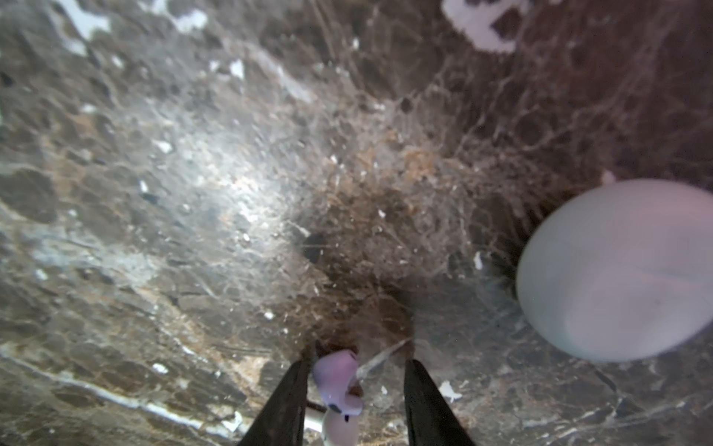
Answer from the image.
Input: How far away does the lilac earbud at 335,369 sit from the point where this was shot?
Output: approx. 9.2 cm
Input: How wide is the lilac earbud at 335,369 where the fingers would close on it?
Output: approx. 1.4 cm
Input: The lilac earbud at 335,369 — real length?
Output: approx. 2.2 cm
